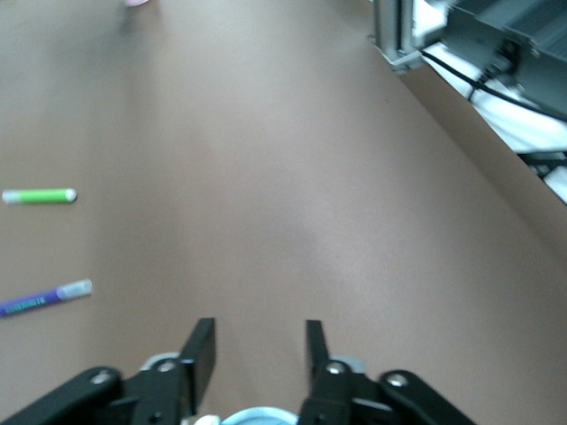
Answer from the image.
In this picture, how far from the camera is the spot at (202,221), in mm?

Around 403 millimeters.

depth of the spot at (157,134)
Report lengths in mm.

Around 502 millimeters.

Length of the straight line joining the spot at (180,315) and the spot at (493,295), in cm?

Around 28.7 centimeters.

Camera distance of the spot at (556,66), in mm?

Around 325 millimeters.

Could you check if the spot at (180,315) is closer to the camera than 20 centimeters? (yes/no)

No.

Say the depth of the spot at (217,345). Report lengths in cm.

Around 32.5 centimeters.

